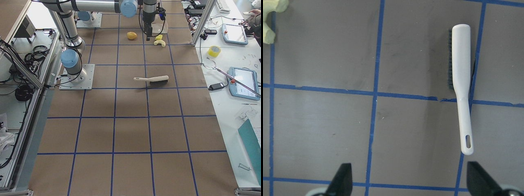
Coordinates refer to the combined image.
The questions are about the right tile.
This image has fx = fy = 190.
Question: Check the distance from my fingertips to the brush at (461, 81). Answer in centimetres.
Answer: 29.9 cm

